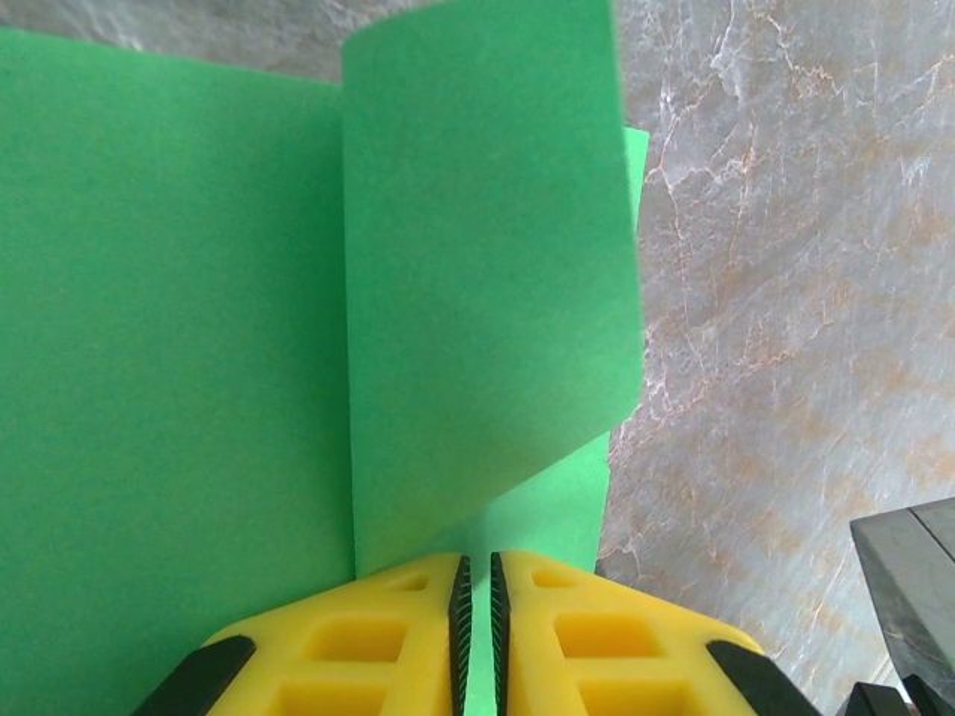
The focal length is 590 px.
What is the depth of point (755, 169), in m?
0.127
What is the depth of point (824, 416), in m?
0.202
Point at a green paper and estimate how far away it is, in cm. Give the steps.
Position in the image: (496, 336)
Edge pixels: (347, 289), (637, 281)
Size in the image = sqrt((637 - 347)**2 + (289 - 281)**2) = 290 px
Real size ~ 3.8 cm
Distance from the camera = focal length * real size / size in the image = 590 * 3.8 / 290 = 7.7 cm
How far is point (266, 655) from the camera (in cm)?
6.1
